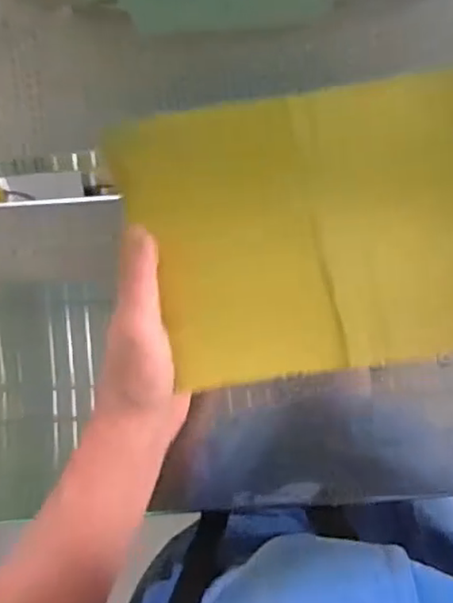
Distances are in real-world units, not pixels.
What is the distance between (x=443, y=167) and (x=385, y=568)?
0.208 m

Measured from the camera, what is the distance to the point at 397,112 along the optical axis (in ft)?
1.092

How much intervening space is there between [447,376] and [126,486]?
403 millimetres

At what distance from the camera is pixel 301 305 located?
361mm

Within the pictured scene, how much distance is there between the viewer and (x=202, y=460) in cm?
70.7

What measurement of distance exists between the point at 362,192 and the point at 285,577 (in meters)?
0.201

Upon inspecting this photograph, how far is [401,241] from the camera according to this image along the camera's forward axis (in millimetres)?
346

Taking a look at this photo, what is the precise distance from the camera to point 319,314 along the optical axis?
14.17 inches

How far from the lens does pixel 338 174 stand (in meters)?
0.346

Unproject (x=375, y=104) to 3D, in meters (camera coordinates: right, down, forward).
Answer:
(0.084, -0.110, 0.334)

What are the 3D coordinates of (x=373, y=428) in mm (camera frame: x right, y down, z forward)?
(165, 139, 681)

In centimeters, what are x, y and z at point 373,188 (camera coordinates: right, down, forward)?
(8.5, -6.5, 34.4)

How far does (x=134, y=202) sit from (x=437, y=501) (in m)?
0.471

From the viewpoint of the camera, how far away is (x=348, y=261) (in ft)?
1.160

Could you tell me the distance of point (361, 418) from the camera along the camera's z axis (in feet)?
2.248

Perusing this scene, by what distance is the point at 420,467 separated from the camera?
660 mm
